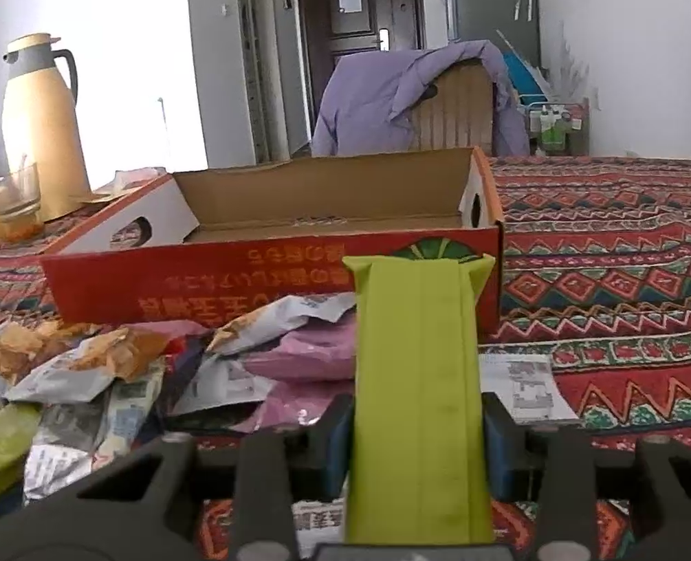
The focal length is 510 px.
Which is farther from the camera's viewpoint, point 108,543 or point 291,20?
point 291,20

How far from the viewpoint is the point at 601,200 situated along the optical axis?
51.3 cm

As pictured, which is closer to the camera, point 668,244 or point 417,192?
point 668,244

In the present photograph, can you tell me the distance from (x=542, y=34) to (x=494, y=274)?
294.4 centimetres

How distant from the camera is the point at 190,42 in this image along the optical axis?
8.668ft

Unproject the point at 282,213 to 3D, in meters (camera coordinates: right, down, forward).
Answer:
(-0.067, -0.070, 0.536)

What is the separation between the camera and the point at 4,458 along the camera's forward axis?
0.695 ft

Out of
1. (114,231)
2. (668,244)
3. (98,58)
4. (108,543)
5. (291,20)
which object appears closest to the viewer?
(108,543)

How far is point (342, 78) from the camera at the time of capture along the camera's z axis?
4.263ft

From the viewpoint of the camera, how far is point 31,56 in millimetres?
665

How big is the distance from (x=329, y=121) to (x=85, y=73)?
2347 mm

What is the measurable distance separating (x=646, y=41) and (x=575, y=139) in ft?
2.539

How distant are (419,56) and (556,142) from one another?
887mm

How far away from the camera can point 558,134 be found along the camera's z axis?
1825mm

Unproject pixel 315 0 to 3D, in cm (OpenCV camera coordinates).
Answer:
(-35.8, -266.7, 437.9)

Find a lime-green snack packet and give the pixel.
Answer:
(414,373)

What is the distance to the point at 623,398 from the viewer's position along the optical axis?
228 mm

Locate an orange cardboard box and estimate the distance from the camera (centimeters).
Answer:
[278, 280], 30.7 centimeters

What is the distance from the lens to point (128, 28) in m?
2.623
